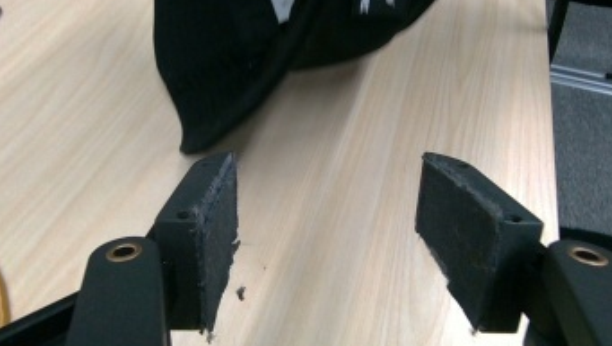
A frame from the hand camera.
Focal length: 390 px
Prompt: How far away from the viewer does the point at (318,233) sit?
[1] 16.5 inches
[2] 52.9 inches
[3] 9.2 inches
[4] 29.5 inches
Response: [3]

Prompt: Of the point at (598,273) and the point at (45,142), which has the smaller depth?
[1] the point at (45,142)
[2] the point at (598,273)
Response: [2]

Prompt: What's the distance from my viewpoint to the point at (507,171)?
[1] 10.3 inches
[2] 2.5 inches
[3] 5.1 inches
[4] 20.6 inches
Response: [1]

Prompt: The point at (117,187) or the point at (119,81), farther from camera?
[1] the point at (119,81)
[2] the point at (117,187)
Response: [1]

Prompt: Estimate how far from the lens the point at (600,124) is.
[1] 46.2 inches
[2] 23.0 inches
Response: [1]

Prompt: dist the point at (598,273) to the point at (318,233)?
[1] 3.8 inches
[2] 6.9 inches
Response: [2]

